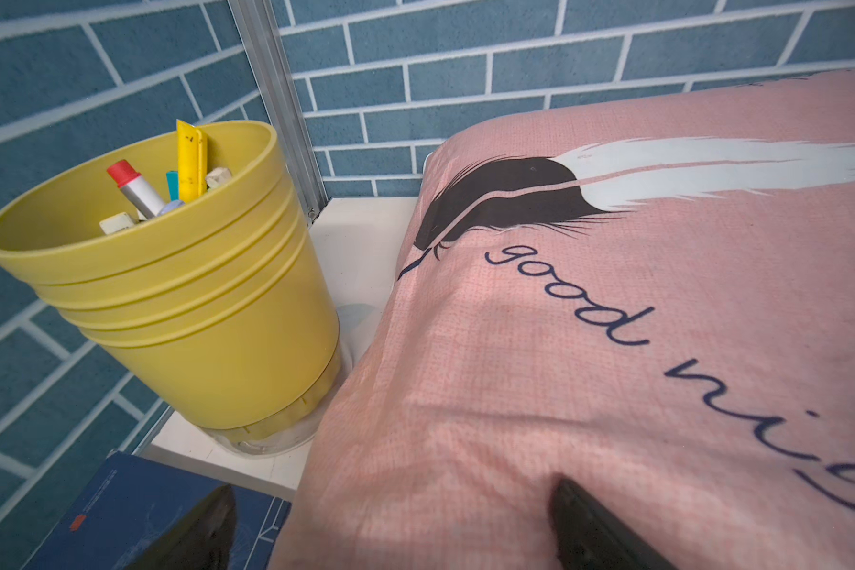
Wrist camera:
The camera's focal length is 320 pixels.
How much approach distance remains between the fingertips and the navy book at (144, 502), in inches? Around 3 inches
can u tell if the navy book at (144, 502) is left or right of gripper Left
